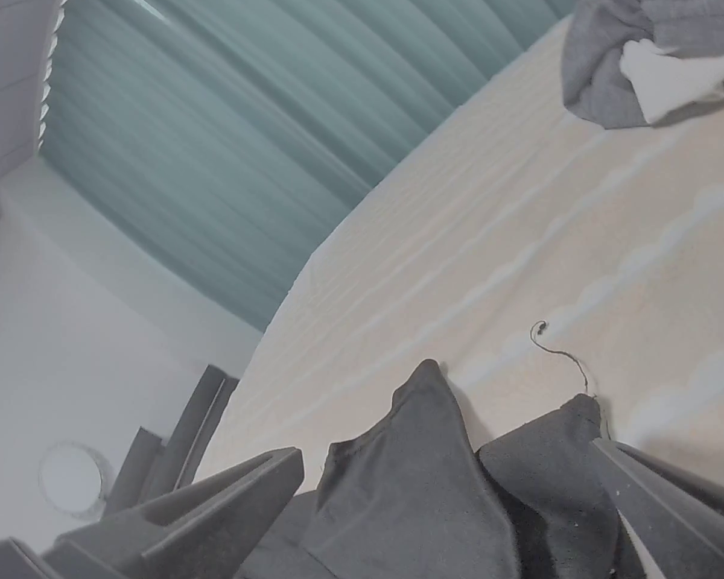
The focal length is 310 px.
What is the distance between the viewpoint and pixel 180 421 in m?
1.96

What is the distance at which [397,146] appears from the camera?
1455 mm

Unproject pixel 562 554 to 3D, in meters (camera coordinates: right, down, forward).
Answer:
(0.070, 0.103, 0.079)

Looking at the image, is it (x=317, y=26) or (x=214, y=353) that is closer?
(x=317, y=26)

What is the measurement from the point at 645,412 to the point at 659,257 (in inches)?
3.33

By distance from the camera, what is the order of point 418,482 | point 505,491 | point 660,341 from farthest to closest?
1. point 418,482
2. point 505,491
3. point 660,341

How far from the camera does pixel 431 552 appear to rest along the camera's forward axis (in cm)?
12.8

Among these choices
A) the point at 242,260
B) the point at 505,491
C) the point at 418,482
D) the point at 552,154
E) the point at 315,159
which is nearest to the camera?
the point at 505,491

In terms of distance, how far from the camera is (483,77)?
3.753 feet

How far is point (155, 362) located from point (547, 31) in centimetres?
300.1

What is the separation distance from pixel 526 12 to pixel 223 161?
1.71 meters

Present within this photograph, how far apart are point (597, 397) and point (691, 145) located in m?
0.18

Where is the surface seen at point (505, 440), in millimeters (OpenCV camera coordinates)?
(68, 75, 133)

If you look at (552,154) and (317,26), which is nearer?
(552,154)

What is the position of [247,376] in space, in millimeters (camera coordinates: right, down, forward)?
(-382, 278, 1011)

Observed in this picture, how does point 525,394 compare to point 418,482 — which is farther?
point 418,482

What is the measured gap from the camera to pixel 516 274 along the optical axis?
21.1cm

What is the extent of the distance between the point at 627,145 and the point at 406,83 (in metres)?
1.35

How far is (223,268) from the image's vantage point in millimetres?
2282

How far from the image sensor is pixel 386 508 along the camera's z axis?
0.18 meters

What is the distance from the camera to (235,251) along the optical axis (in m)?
2.16

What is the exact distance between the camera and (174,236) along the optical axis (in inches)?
85.04

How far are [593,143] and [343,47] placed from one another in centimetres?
141.3
